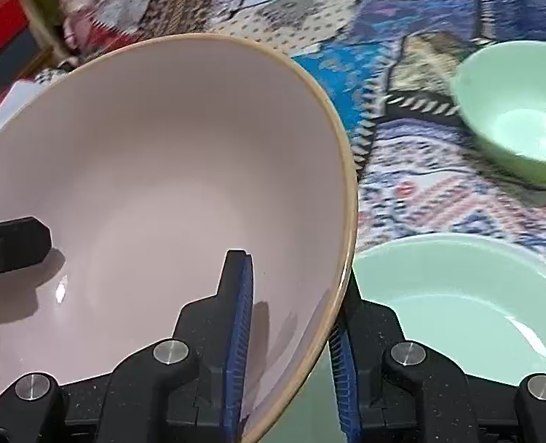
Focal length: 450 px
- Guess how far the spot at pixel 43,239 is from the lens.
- 0.160m
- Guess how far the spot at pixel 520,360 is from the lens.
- 0.207m
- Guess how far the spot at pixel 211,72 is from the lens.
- 0.150m
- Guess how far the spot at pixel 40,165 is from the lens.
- 0.169m
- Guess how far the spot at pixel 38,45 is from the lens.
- 1.048m
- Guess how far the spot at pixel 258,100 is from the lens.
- 0.141m
